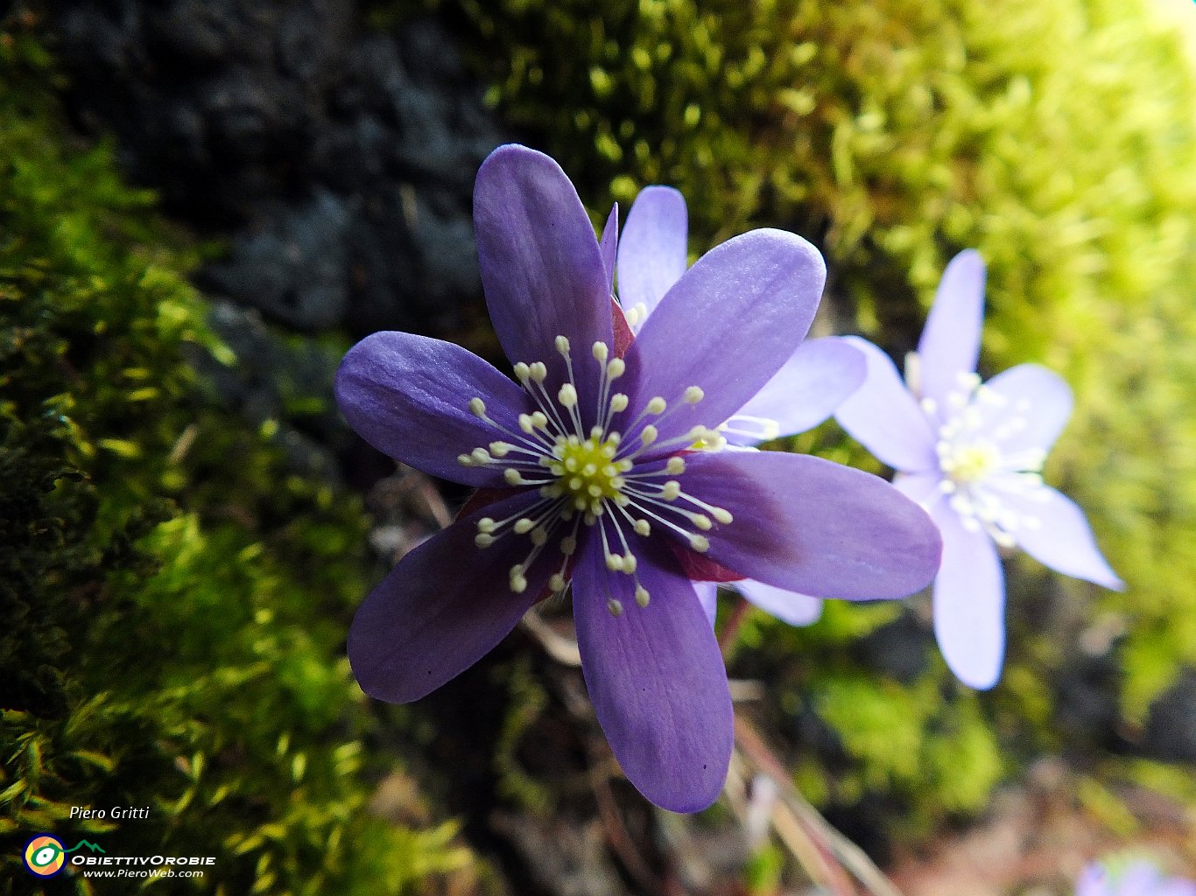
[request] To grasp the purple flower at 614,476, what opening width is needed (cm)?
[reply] It's about 2.8 centimetres across.
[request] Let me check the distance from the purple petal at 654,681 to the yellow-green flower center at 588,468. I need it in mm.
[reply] roughly 9 millimetres
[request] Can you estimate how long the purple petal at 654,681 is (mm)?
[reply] It measures roughly 12 millimetres.
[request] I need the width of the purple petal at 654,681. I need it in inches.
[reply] My estimate is 0.2 inches.
